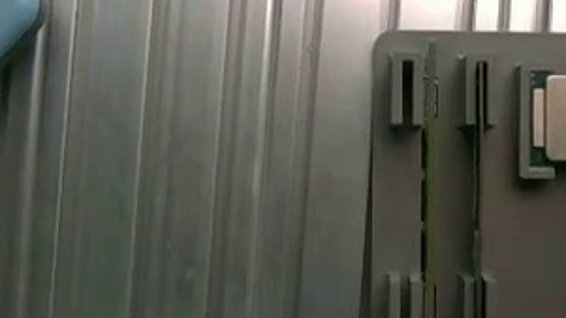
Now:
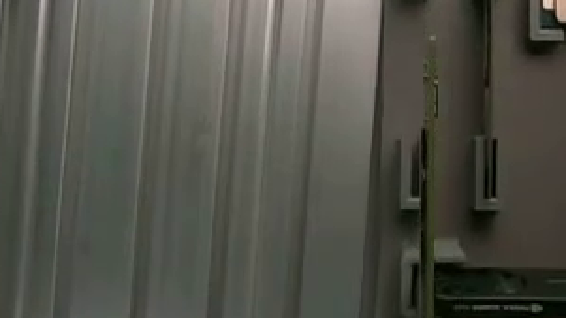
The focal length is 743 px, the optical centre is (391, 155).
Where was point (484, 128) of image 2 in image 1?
[473, 268]
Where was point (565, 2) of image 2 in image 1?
[555, 140]
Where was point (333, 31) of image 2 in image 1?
[323, 163]
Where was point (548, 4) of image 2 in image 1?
[538, 141]
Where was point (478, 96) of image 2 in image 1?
[468, 231]
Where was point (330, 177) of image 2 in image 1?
[319, 311]
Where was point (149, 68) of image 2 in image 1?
[138, 201]
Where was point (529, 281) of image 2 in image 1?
out of view
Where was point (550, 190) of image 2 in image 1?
out of view
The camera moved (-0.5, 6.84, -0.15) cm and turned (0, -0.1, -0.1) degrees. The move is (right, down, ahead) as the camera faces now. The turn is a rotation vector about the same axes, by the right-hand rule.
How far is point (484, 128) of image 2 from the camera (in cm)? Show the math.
In image 1: (473, 268)
Lens distortion: small
With the camera's turn undone = (473, 268) rotated by (0, 0.1, 0.1) degrees = (474, 268)
Disparity in y = 268 - 128 = 140 px
Pixels from centre = 268 - 155 = 113 px
Depth = (focal length · move down - pixels from centre · move ahead) / disparity = (743 · 6.84 - 113 · (-0.15)) / 140 = (5082.12 - (-16.95)) / 140 = 5099.07 / 140 = 36.4 cm
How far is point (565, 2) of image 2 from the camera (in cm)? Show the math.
In image 1: (555, 140)
Lens distortion: small
With the camera's turn undone = (555, 140) rotated by (0, 0.1, 0.1) degrees = (556, 140)
Disparity in y = 140 - 2 = 138 px
Pixels from centre = 140 - 155 = -15 px
Depth = (focal length · move down - pixels from centre · move ahead) / disparity = (743 · 6.84 - (-15) · (-0.15)) / 138 = (5082.12 - 2.25) / 138 = 5079.87 / 138 = 36.8 cm
